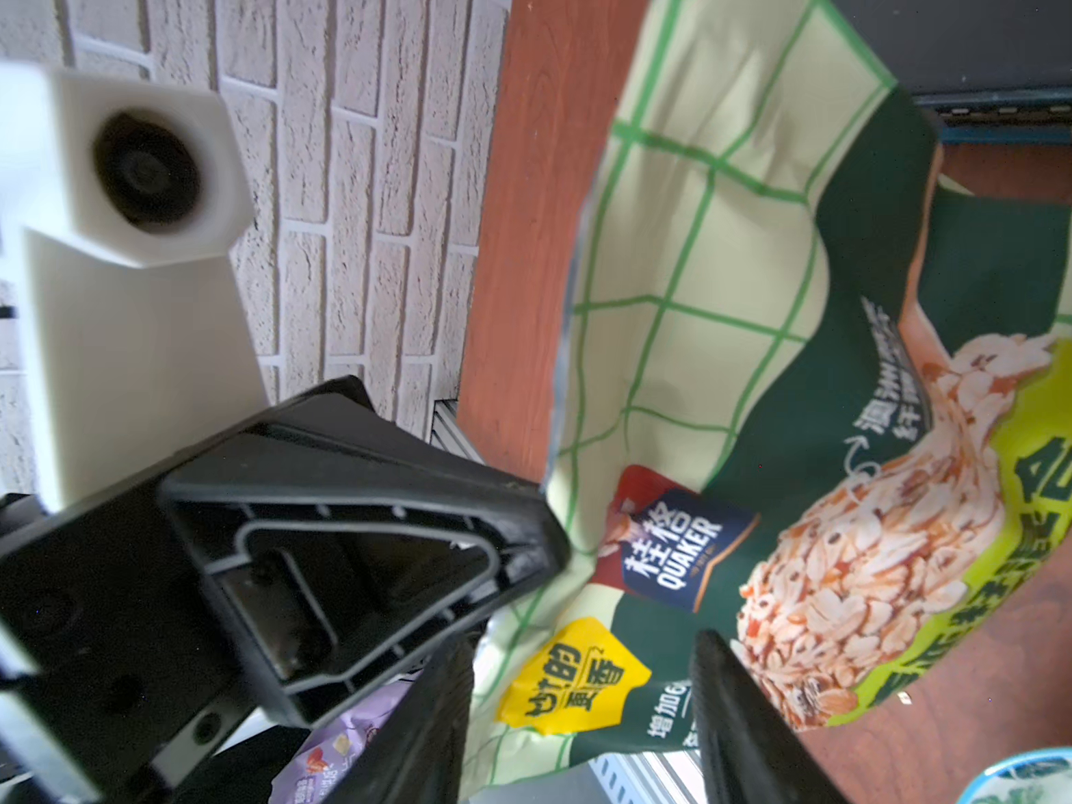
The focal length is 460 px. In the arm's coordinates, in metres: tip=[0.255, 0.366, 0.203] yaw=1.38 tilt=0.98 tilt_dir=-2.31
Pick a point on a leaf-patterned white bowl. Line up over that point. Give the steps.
Leaf-patterned white bowl: pixel (1053, 781)
Going straight down, the gripper lands at: (681, 620)
Error right in the picture ≈ 0.050 m
Error up in the picture ≈ -0.070 m
Picture right, in the arm's axes = (cos(yaw), sin(yaw)) = (cos(1.38), sin(1.38)) = (0.190, 0.982)
Picture up, in the arm's axes = (-sin(yaw), cos(yaw)) = (-0.982, 0.190)
Move = error right · picture right + error up · picture up = 0.050 · (0.190, 0.982) + (-0.070) · (-0.982, 0.190) = (0.078, 0.036) m
Goal = tip + move = (0.255, 0.366) + (0.078, 0.036) = (0.333, 0.402) m
Length of the move = √(0.078² + 0.036²) = 0.086 m
Lined up before moving (within 0.02 m)? 0.086 ≥ 0.02, so no
